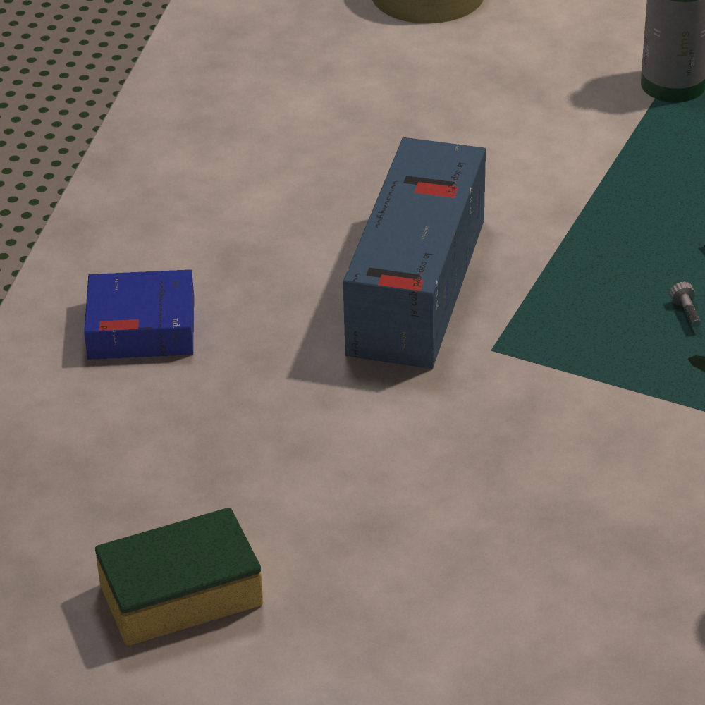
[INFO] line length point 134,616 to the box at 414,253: 0.4 m
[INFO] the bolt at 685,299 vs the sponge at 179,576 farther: The bolt
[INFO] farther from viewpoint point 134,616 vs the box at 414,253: The box at 414,253
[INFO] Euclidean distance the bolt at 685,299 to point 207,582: 0.5 m
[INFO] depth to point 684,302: 1.7 m
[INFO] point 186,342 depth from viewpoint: 1.7 m
